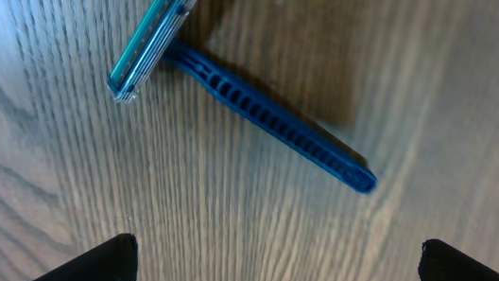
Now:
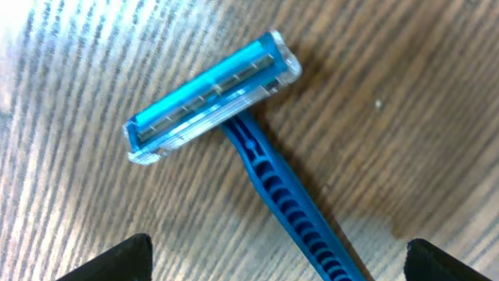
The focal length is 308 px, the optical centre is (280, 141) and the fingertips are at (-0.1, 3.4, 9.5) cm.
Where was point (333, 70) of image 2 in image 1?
out of view
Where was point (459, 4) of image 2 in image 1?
out of view
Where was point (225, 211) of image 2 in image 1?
[210, 131]
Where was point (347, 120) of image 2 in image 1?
[263, 24]
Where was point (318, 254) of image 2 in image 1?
[295, 140]
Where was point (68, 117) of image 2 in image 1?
[73, 101]
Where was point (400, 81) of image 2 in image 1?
out of view
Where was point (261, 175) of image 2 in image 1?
[216, 87]
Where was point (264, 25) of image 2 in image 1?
out of view
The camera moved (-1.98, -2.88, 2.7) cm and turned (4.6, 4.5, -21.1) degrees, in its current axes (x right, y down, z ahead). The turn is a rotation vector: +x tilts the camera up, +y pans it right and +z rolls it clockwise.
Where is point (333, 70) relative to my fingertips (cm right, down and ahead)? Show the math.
Same point in image 1: out of view, so can't triangulate
Estimated depth ≈ 8.1 cm
Right of the camera = (x - centre x) · depth / focal length = (333 - 280) · 8.1 / 308 = 1.4 cm
Down from the camera = (y - centre y) · depth / focal length = (70 - 141) · 8.1 / 308 = -1.9 cm
From the fingertips = (right, down, depth) - fingertips = (1.4, -1.9, 8.1) - (-0.1, 3.4, 9.5) = (1.5, -5.3, -1.4) cm
Between the fingers? no
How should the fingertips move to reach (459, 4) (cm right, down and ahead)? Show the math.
Same point in image 1: out of view, so can't triangulate
Estimated depth ≈ 7.6 cm
Right of the camera = (x - centre x) · depth / focal length = (459 - 280) · 7.6 / 308 = 4.4 cm
Down from the camera = (y - centre y) · depth / focal length = (4 - 141) · 7.6 / 308 = -3.4 cm
From the fingertips = (right, down, depth) - fingertips = (4.4, -3.4, 7.6) - (-0.1, 3.4, 9.5) = (4.5, -6.8, -1.9) cm
Between the fingers? no
